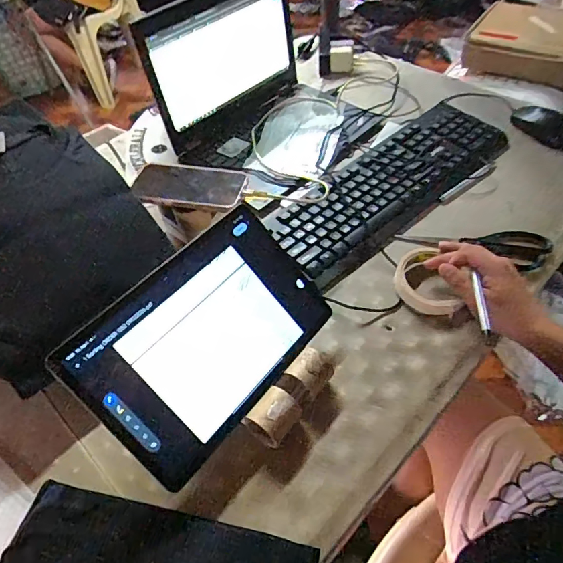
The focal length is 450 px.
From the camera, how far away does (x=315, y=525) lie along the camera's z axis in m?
0.407

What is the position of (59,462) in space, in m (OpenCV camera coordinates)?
(-0.230, 0.187, 0.462)

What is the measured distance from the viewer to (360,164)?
27.76 inches

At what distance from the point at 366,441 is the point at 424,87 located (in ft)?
2.306

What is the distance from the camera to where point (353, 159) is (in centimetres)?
72.5

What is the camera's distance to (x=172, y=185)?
1.866 feet

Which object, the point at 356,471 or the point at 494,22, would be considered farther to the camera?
the point at 494,22

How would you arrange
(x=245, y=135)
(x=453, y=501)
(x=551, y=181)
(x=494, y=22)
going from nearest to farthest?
1. (x=453, y=501)
2. (x=551, y=181)
3. (x=245, y=135)
4. (x=494, y=22)

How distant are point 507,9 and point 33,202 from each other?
1.133 m

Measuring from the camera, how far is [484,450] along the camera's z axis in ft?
2.065

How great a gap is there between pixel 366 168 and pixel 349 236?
0.145 meters

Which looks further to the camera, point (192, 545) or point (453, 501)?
point (453, 501)

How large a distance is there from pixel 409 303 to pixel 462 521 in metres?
0.296

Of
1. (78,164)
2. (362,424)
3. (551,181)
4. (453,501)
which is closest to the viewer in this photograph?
(362,424)

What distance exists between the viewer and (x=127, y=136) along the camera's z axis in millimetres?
871

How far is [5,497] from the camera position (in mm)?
446

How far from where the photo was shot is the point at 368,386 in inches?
19.41

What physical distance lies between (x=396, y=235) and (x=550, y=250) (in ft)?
0.659

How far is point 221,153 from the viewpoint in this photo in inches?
31.76

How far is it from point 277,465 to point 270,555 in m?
0.078

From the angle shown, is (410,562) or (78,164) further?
(410,562)

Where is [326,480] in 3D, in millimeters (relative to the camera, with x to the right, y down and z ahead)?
(44, 193, 433)

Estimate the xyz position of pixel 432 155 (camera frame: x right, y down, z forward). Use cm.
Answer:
(23.9, -20.0, 70.6)
